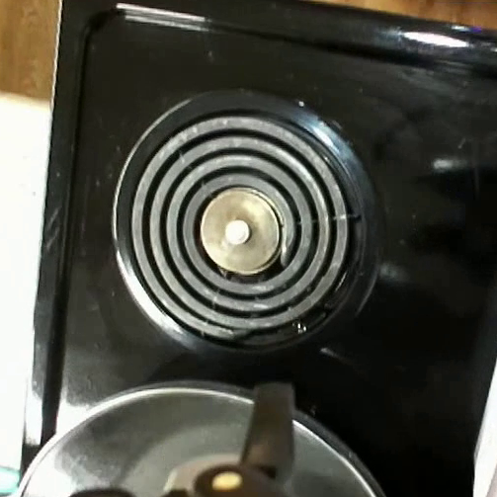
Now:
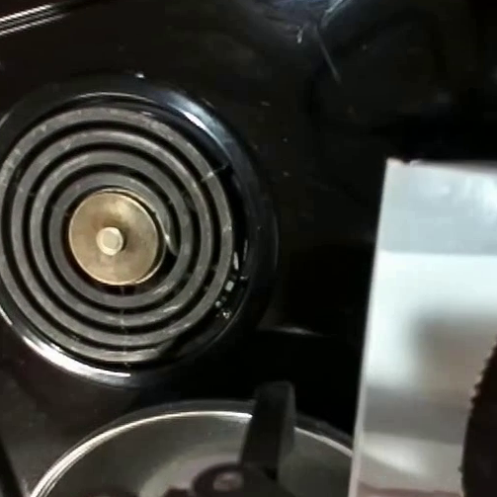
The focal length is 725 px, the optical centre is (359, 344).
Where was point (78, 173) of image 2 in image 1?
[235, 168]
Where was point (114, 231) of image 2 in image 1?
[243, 226]
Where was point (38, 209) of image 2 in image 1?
[188, 181]
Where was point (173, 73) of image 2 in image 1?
[348, 126]
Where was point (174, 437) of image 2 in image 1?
[222, 414]
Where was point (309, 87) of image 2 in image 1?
[451, 184]
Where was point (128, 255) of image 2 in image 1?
[246, 249]
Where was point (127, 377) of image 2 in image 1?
[196, 344]
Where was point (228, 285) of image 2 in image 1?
[313, 306]
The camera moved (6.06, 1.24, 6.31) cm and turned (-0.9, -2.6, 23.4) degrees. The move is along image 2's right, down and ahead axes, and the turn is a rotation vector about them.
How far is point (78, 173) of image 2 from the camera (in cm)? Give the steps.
Match in image 1: (235, 168)
Lens distortion: small
Without the rotation = (235, 168) rotated by (0.9, 2.6, -23.4) degrees = (206, 215)
Disparity in x = 206 - 78 = 128 px
Pixels from centre = 206 - 359 = -153 px
Depth = (focal length * move right - pixels from centre * move ahead) / disparity = (725 * 6.06 - (-153) * 6.31) / 128 = (4393.5 - (-965.43)) / 128 = 5358.93 / 128 = 41.9 cm
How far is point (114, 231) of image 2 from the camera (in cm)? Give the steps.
Match in image 1: (243, 226)
Lens distortion: small
Without the rotation = (243, 226) rotated by (0.9, 2.6, -23.4) degrees = (236, 264)
Disparity in x = 236 - 114 = 122 px
Pixels from centre = 236 - 359 = -123 px
Depth = (focal length * move right - pixels from centre * move ahead) / disparity = (725 * 6.06 - (-123) * 6.31) / 122 = (4393.5 - (-776.13)) / 122 = 5169.63 / 122 = 42.4 cm
